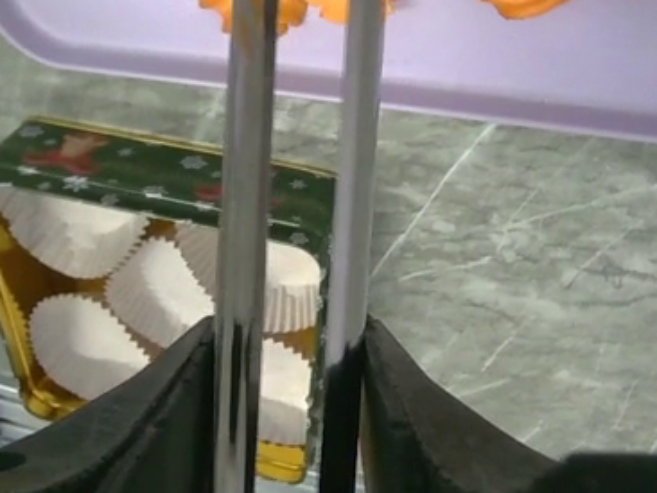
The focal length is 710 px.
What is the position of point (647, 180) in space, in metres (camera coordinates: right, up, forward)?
(0.128, 0.027, 0.284)

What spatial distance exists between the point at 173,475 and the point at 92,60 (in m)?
0.243

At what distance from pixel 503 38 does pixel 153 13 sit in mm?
140

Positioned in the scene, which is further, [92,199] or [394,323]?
[394,323]

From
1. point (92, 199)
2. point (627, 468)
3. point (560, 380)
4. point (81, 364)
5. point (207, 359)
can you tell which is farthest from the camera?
point (81, 364)

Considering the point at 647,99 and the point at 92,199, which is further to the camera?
the point at 92,199

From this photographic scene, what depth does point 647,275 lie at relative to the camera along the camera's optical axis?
31.2 centimetres

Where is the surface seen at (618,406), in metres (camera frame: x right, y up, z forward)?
(0.149, -0.082, 0.363)

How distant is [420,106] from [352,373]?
0.562ft

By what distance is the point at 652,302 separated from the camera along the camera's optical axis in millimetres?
320

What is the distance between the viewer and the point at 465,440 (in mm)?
84

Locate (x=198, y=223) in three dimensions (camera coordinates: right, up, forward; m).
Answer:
(-0.052, 0.009, 0.283)

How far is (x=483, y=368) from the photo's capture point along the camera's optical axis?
370 mm

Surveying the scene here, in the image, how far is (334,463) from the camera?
119mm

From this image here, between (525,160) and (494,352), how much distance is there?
11.3 centimetres

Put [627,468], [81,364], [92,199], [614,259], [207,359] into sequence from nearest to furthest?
[627,468] < [207,359] < [92,199] < [614,259] < [81,364]

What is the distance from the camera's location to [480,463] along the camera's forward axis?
0.247 feet

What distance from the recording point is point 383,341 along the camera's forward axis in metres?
0.128

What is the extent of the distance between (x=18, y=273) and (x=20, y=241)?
0.066ft

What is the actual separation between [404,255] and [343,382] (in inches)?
8.56

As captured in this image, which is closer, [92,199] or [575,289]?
[92,199]

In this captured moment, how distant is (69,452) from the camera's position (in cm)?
7.9

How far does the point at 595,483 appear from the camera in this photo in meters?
0.034
